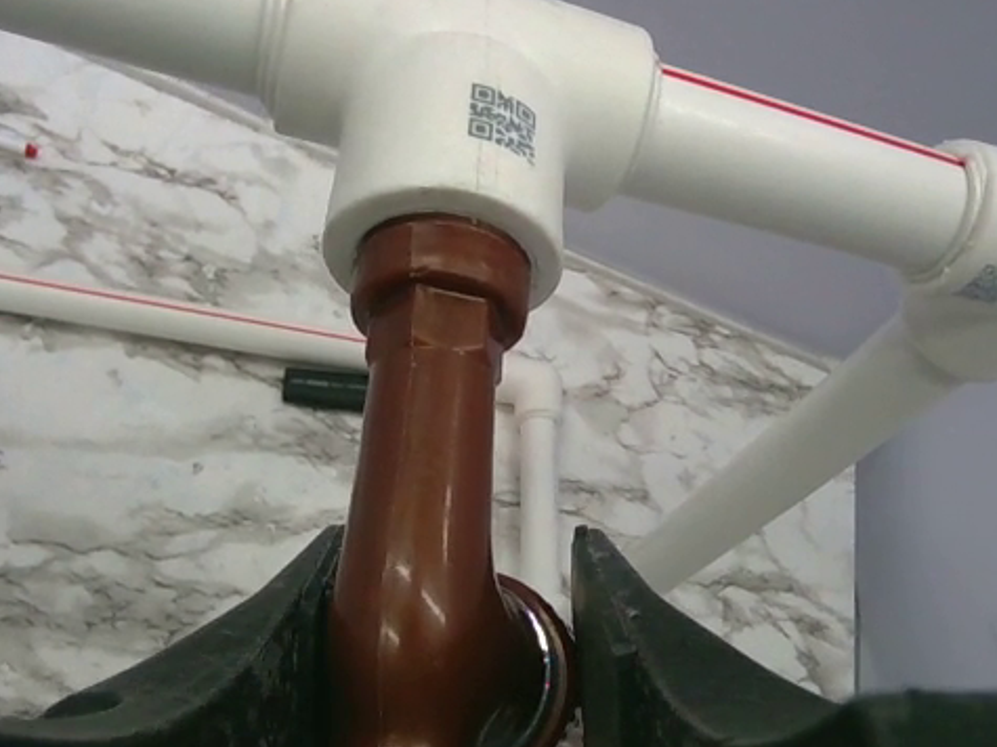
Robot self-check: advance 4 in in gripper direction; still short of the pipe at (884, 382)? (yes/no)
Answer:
no
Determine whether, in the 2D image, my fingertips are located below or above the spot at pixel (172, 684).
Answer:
above
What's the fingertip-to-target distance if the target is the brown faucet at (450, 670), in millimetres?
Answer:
~53 mm
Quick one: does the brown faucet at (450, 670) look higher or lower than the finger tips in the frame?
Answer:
lower
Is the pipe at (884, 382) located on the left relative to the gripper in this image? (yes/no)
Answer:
no
